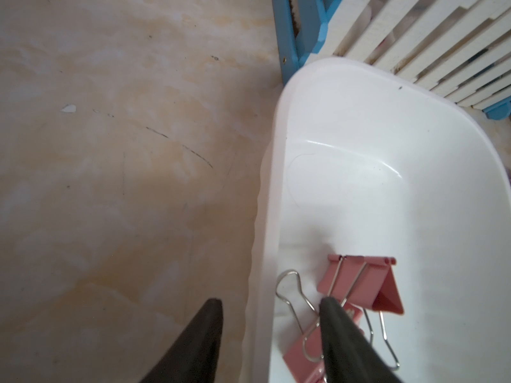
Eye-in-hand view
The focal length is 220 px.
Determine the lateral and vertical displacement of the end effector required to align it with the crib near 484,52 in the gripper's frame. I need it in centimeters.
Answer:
19.2 centimeters right, 10.4 centimeters up
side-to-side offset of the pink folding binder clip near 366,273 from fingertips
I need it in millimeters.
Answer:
54 millimeters right
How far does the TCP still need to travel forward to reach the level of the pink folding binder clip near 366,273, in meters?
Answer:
approximately 0.023 meters
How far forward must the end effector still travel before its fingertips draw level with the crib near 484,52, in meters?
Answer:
approximately 0.158 meters
